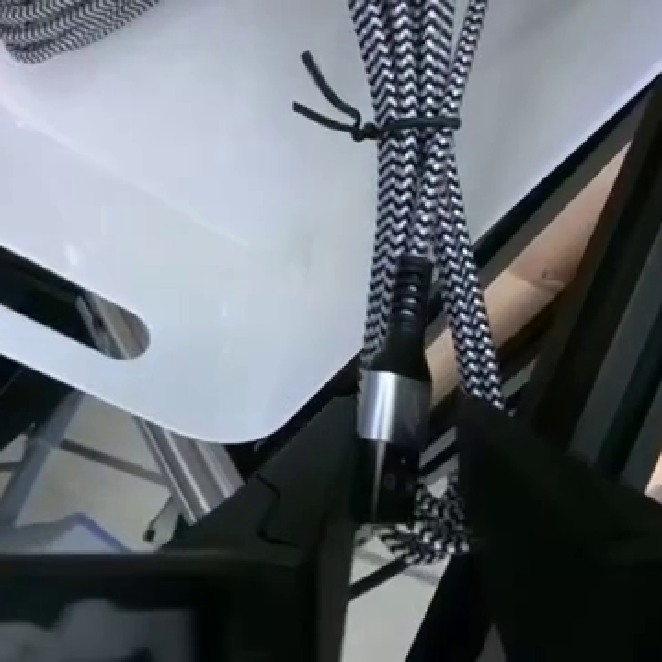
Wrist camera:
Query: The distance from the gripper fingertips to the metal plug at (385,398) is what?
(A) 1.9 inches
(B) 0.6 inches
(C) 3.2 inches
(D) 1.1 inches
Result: B
